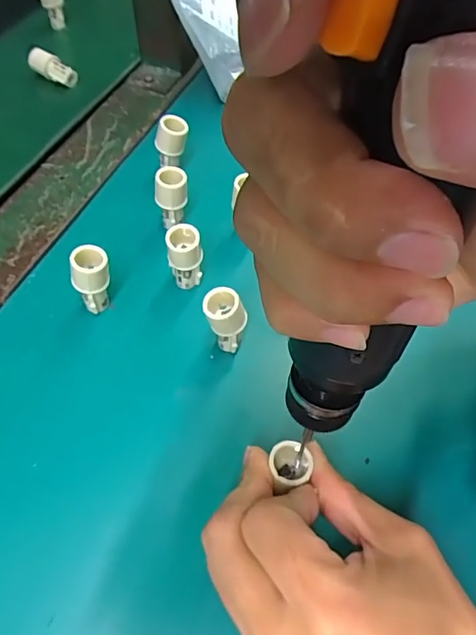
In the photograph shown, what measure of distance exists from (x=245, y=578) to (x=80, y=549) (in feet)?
0.324

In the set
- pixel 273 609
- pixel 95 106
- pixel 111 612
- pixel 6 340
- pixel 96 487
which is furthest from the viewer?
pixel 95 106

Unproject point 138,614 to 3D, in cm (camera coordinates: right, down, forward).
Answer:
(-4.3, 12.8, 21.3)

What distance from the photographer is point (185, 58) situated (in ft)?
1.390

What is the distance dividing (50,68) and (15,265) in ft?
0.733

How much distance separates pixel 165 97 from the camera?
0.412 metres

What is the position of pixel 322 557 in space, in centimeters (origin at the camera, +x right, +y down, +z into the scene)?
(2.8, 7.8, 16.1)

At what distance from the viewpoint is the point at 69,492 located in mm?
244

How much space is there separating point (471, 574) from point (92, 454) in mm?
182

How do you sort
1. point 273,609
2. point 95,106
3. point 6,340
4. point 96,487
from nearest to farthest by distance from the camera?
point 273,609
point 96,487
point 6,340
point 95,106

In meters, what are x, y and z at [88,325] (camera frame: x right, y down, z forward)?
(-0.087, 0.005, 0.287)

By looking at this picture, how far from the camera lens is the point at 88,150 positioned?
1.215 ft

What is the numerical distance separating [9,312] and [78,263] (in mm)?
61

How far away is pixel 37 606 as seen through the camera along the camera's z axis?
0.209m

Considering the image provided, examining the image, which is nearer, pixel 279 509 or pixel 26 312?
pixel 279 509

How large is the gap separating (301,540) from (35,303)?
0.208 meters

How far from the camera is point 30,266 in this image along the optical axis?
305mm

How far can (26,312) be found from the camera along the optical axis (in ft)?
0.949

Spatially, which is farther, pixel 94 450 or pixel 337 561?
pixel 94 450

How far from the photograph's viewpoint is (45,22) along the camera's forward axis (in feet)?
1.584

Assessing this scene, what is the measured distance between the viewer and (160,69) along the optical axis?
430 millimetres

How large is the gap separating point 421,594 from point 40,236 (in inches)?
11.13

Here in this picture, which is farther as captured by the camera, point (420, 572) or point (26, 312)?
point (26, 312)
